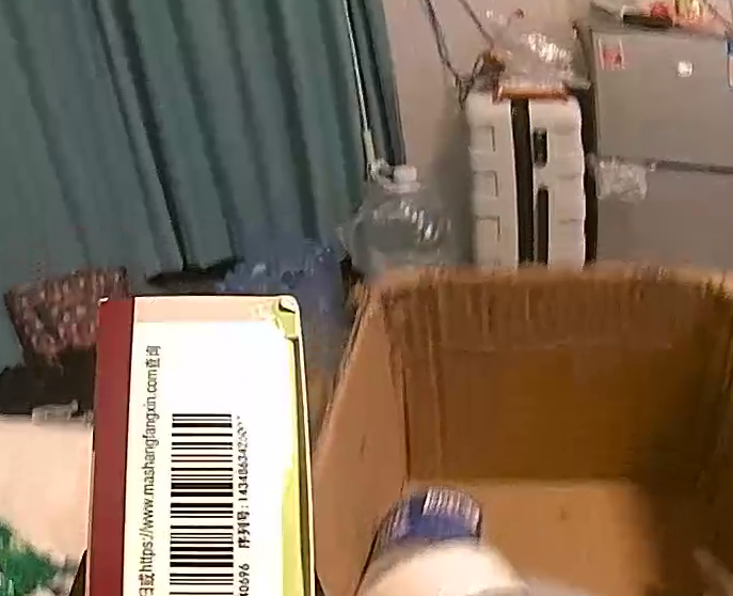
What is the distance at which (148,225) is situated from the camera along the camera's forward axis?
217.0cm

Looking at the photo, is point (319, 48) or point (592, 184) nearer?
point (592, 184)

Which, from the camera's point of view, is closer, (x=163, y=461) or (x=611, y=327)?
(x=163, y=461)

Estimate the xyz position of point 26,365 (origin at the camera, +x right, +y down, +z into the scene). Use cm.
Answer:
(-93.7, 17.3, 164.6)

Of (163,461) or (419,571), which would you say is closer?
(163,461)

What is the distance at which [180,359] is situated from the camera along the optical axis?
9.4 centimetres

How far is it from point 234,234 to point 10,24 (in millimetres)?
1017

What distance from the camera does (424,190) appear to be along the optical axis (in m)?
1.620

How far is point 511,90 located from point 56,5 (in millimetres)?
1337

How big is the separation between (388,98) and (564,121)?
2.088 ft

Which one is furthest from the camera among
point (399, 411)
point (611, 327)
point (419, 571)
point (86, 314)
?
point (86, 314)

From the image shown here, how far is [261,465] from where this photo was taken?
0.088m

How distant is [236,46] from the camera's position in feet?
6.253

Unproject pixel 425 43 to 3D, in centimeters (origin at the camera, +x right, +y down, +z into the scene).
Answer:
(19.3, -70.5, 174.4)

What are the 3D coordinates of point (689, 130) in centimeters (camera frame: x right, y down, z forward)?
(72.7, -38.0, 129.9)

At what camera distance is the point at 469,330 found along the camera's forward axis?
1.157 ft

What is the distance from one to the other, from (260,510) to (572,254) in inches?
58.87

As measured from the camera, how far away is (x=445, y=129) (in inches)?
72.22

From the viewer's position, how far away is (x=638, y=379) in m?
0.353

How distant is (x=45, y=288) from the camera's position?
171.7cm

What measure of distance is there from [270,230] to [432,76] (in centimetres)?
75.4

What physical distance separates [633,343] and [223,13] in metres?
1.853

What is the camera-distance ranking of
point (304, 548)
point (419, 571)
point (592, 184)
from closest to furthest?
point (304, 548) < point (419, 571) < point (592, 184)
